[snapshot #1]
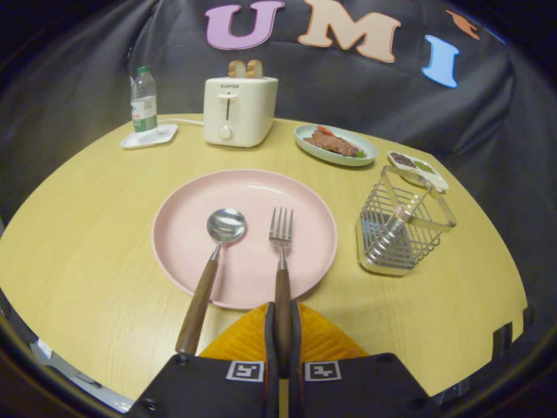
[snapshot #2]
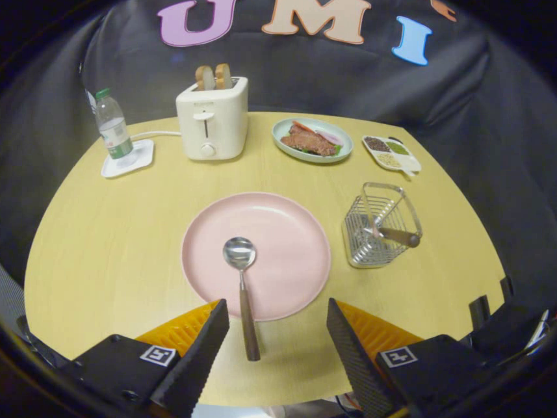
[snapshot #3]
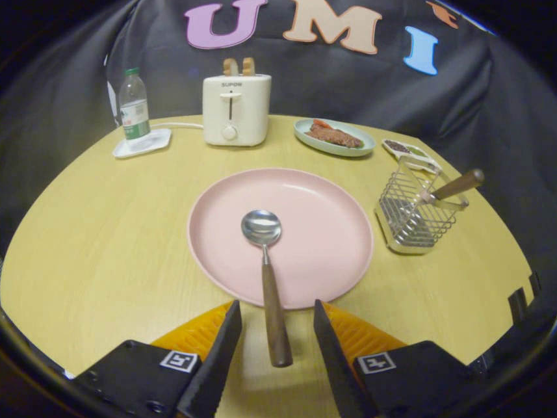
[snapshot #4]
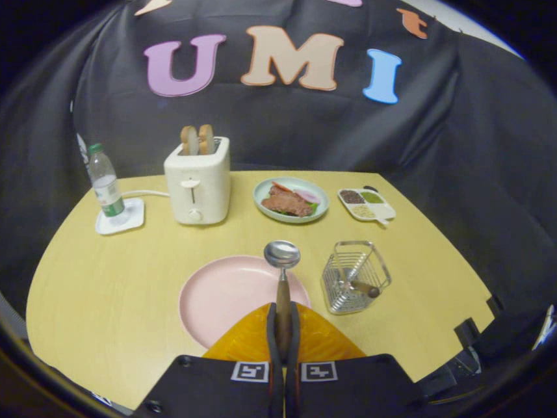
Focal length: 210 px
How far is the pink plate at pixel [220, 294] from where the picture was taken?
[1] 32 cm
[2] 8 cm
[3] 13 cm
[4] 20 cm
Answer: [1] 32 cm
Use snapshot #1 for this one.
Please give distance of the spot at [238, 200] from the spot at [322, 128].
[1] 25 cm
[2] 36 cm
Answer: [2] 36 cm
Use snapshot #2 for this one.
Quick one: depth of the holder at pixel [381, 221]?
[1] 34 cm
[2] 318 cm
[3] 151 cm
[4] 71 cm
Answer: [1] 34 cm
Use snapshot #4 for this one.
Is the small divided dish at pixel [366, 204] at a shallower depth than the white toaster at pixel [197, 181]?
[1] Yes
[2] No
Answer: [2] No
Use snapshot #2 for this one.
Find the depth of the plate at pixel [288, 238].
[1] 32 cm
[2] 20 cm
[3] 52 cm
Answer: [1] 32 cm
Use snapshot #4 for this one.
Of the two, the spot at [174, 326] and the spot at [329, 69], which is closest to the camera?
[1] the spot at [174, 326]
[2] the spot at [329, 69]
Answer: [1] the spot at [174, 326]
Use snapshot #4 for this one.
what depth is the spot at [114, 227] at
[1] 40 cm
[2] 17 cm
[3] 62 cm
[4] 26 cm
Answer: [1] 40 cm
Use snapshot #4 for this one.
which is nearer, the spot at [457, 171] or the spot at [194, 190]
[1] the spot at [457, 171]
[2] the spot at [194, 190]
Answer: [2] the spot at [194, 190]
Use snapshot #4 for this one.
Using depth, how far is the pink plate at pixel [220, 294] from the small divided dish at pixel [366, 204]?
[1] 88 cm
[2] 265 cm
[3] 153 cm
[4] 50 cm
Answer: [4] 50 cm
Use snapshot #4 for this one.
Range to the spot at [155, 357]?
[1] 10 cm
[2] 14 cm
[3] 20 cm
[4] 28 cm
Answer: [3] 20 cm
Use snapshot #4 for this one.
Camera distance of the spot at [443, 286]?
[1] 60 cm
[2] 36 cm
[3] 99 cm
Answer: [2] 36 cm
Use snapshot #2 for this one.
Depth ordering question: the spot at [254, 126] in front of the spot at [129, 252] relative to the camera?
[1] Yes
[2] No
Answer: [2] No
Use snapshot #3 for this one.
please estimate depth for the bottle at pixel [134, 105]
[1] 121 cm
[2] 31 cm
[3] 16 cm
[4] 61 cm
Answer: [2] 31 cm
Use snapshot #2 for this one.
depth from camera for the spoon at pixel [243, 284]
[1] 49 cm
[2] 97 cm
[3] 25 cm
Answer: [3] 25 cm
